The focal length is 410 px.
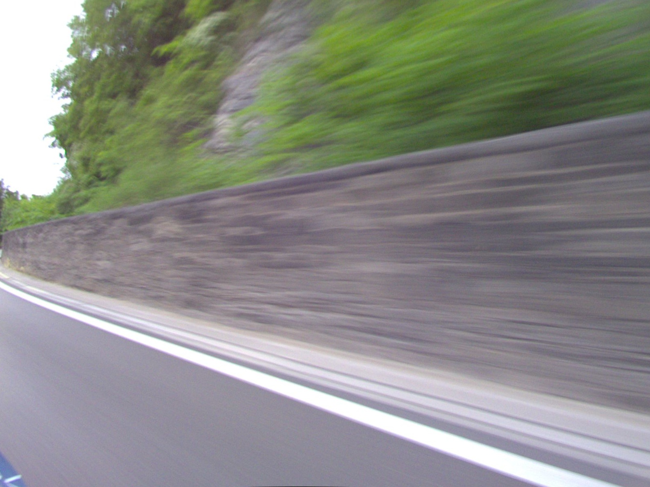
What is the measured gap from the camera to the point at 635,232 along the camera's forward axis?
12.0 feet

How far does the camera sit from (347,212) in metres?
5.60

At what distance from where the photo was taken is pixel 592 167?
3.88 meters

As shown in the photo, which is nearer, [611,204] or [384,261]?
[611,204]

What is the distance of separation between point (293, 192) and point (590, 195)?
3.83m

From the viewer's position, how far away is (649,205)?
11.7ft

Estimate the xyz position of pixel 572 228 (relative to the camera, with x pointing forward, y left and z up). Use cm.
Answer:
(393, -230, 14)

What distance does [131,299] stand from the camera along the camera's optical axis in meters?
10.3

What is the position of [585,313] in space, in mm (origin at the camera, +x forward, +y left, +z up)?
(3813, -2342, -613)

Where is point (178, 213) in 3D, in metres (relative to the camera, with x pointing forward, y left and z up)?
(8.68, 3.21, 0.65)

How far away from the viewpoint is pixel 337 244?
18.7 feet

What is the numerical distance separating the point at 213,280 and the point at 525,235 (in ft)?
17.6

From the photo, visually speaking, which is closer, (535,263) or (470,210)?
(535,263)

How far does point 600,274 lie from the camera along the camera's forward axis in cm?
381

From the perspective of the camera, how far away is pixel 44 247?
17.1m

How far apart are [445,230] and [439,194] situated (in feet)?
1.39

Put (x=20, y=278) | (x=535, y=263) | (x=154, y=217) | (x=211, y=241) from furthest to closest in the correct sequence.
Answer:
(x=20, y=278) → (x=154, y=217) → (x=211, y=241) → (x=535, y=263)

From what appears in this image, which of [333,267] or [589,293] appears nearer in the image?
[589,293]

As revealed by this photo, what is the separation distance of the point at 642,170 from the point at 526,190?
0.90m

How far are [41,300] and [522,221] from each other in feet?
42.5

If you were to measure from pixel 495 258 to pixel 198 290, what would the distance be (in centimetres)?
564

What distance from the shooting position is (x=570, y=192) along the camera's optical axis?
3.99 meters

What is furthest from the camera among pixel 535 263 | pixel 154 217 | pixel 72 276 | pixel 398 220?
pixel 72 276
